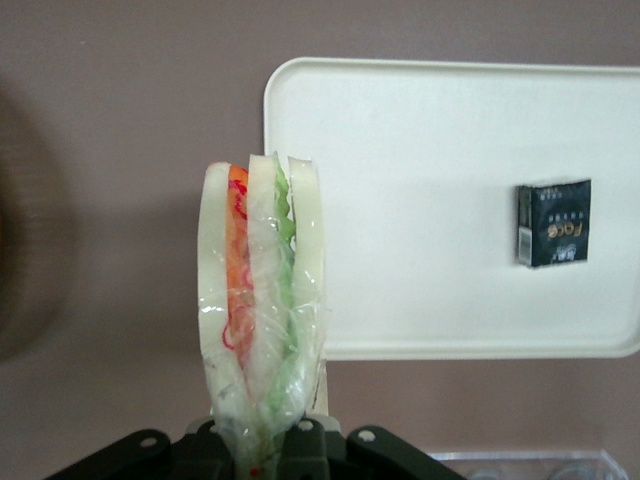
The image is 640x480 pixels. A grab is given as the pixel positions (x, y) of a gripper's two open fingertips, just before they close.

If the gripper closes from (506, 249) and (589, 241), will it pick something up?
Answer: Yes

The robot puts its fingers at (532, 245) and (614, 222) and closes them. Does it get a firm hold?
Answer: No

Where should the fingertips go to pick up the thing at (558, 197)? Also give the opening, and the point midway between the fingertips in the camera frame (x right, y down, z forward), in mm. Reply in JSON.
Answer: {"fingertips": [[505, 241], [593, 225]], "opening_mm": 83, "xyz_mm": [208, -10, 354]}

